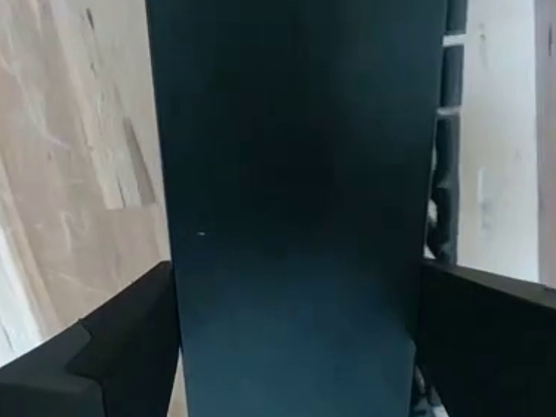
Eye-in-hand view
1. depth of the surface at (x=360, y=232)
Around 9.0 centimetres
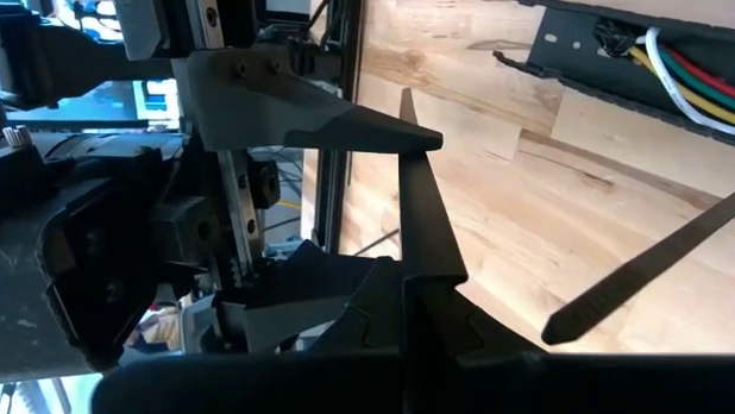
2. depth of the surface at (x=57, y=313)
Around 10.5 centimetres
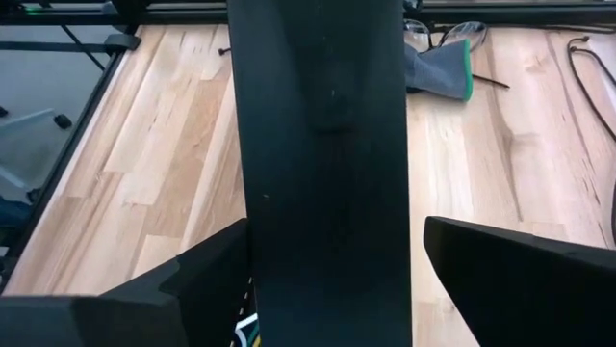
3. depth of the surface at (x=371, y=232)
Around 9.4 centimetres
